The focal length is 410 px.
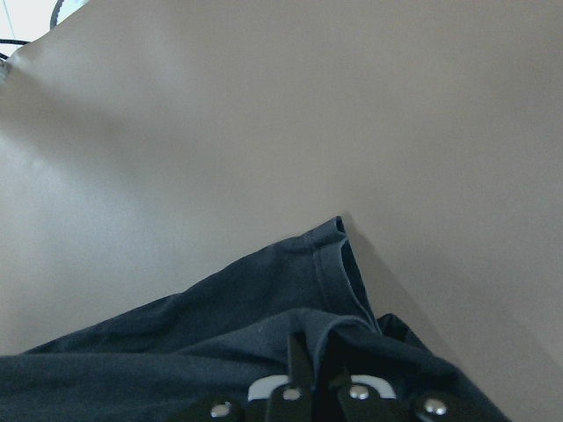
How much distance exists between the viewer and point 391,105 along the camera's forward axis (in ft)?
0.981

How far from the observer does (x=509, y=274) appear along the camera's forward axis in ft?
0.718

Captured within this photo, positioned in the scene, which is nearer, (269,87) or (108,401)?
(108,401)

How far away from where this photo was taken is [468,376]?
0.203m

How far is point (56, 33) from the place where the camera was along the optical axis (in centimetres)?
50.4

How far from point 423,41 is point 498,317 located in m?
0.213

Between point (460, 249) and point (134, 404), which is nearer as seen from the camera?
point (134, 404)

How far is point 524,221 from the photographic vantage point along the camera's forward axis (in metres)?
0.230

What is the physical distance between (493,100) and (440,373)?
198mm

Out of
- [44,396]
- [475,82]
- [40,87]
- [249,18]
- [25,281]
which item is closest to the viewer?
[44,396]

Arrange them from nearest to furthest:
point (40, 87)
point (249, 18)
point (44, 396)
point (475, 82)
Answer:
1. point (44, 396)
2. point (475, 82)
3. point (249, 18)
4. point (40, 87)

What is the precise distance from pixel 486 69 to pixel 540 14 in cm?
5.6

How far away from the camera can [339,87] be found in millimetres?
323

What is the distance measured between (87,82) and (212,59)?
150 mm

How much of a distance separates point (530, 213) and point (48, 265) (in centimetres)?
36.1

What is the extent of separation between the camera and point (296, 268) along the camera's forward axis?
253 millimetres

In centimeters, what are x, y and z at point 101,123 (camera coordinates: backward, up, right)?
(-40.3, 8.5, -17.9)

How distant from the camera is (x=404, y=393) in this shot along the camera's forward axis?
15.7 centimetres

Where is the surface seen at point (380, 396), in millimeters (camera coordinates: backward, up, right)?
(-105, -48, 25)

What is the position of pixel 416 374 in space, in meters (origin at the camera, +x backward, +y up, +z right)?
(-0.153, -0.062, 0.050)

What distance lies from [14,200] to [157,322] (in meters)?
0.239

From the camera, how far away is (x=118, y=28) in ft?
1.524

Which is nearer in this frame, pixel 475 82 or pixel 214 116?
pixel 475 82
